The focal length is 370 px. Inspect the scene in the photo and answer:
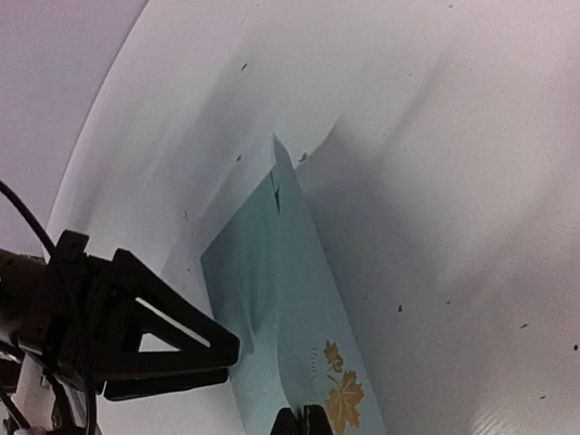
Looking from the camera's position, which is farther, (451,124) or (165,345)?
(165,345)

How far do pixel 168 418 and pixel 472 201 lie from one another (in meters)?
0.263

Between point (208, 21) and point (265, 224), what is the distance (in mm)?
214

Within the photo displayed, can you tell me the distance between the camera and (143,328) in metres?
0.185

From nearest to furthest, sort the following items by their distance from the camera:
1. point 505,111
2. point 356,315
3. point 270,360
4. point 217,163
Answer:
point 505,111
point 356,315
point 270,360
point 217,163

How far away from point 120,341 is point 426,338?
5.73 inches

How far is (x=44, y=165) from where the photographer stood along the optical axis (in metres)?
0.466

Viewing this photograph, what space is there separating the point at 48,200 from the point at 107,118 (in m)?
0.195

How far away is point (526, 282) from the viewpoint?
0.421ft

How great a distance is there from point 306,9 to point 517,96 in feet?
0.513

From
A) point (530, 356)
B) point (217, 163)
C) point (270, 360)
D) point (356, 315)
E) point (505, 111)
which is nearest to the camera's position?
point (530, 356)

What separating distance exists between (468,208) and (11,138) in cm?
54.3

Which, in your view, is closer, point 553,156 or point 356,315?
point 553,156

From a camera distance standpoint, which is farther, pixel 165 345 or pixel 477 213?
pixel 165 345

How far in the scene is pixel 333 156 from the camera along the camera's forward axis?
0.649ft

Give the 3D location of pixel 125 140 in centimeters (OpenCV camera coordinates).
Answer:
(-17.6, -8.3, 36.7)

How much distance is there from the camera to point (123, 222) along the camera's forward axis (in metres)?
0.338

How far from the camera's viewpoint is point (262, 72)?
0.247 m

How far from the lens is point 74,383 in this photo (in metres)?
0.145

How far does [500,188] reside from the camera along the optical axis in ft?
0.464

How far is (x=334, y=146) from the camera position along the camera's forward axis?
198mm

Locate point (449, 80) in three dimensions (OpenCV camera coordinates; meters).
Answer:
(0.077, -0.067, 0.163)

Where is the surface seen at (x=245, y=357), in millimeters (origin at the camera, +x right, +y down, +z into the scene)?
(-27, 83, 211)
